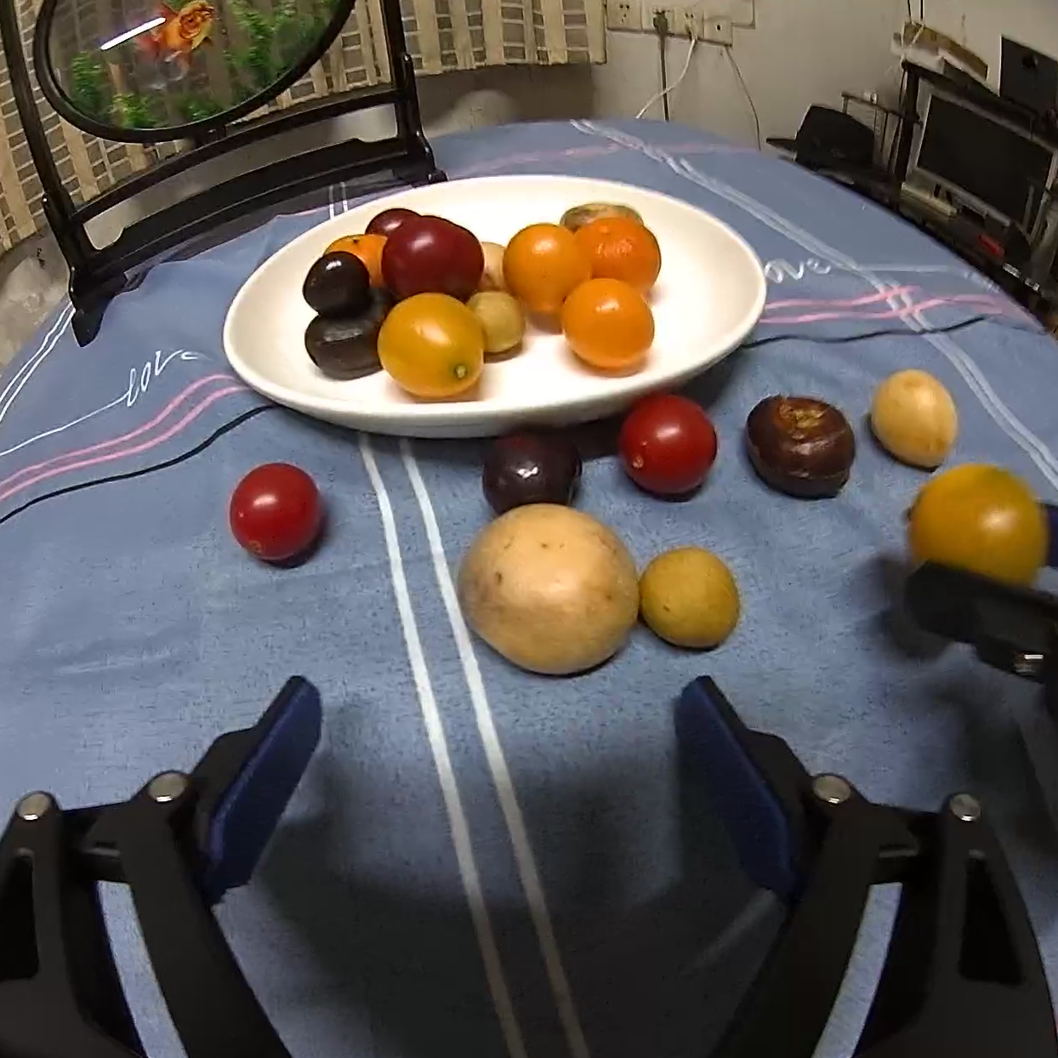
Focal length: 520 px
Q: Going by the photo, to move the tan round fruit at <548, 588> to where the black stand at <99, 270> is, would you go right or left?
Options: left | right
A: left
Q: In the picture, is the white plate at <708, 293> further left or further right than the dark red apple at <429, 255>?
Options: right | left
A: right
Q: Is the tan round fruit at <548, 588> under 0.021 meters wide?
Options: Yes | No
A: No
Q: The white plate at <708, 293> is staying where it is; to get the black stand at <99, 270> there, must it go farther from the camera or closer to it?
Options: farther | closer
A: closer
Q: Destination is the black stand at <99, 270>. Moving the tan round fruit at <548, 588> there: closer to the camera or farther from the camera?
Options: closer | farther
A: farther
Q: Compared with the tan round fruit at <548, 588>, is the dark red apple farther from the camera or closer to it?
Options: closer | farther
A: farther
